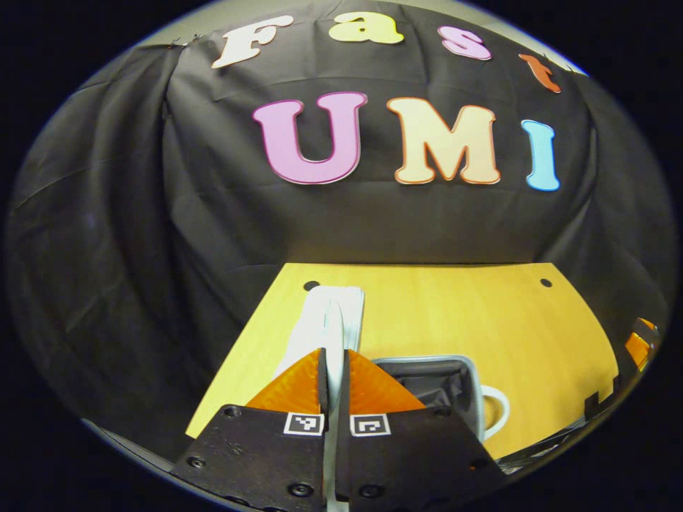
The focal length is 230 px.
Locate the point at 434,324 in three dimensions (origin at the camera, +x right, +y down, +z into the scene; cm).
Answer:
(23.5, 19.5, 51.6)

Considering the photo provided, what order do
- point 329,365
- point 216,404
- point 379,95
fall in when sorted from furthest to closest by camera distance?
point 379,95 → point 216,404 → point 329,365

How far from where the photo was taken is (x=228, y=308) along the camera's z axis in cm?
90.6

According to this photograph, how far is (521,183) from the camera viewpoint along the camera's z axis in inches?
20.28

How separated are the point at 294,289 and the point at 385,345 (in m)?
0.34

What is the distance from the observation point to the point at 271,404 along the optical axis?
0.07m

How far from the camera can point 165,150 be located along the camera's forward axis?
0.56 metres

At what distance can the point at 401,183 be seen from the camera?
59.3 centimetres

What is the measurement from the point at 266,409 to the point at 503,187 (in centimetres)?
76.6

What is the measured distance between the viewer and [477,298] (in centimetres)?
57.5

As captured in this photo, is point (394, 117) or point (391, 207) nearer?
point (394, 117)

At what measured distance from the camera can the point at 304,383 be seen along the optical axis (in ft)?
0.30

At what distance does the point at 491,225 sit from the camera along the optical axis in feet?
2.02

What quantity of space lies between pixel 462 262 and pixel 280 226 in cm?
63.3

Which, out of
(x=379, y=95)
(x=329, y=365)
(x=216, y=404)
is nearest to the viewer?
(x=329, y=365)

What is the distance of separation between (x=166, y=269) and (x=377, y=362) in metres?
0.76

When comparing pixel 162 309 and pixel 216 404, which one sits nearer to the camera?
pixel 216 404

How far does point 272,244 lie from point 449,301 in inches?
23.60

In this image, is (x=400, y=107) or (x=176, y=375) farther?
(x=176, y=375)

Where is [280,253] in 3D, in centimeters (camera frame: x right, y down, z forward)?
(-21.3, -1.1, 77.7)

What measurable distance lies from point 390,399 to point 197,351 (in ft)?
3.20

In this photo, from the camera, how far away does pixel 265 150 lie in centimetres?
56.7

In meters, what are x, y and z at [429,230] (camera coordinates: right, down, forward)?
(0.273, -0.090, 0.666)
